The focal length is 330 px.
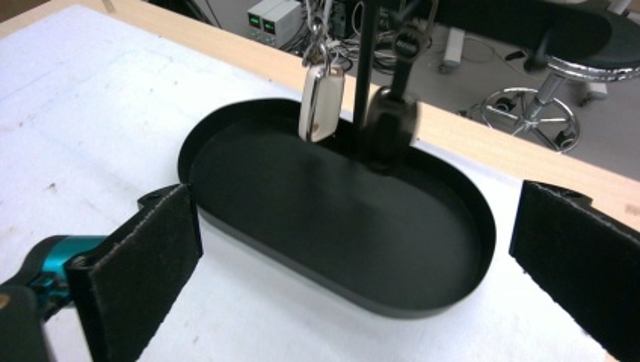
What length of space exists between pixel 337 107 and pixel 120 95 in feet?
0.951

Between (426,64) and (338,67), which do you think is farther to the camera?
(426,64)

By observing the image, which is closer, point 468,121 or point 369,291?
point 369,291

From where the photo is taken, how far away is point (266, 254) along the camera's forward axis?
27.5 centimetres

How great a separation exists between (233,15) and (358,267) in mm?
1791

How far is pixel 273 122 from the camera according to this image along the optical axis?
37.1 centimetres

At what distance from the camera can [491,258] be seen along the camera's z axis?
0.836ft

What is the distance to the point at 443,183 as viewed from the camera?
32.5cm

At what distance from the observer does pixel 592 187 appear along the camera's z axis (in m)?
0.353

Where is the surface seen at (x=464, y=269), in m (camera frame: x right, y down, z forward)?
(0.124, 0.075, 0.278)

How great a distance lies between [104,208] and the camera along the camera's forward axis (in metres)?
0.302

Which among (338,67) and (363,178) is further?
(363,178)

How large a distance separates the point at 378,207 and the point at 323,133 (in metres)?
0.088

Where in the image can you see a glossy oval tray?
(340, 219)

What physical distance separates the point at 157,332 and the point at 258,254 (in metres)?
0.095

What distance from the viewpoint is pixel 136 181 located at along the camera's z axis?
1.059 ft

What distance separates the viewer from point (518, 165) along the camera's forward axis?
0.370 metres

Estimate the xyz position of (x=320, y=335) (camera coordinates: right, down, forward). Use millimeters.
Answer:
(1, 117, 248)
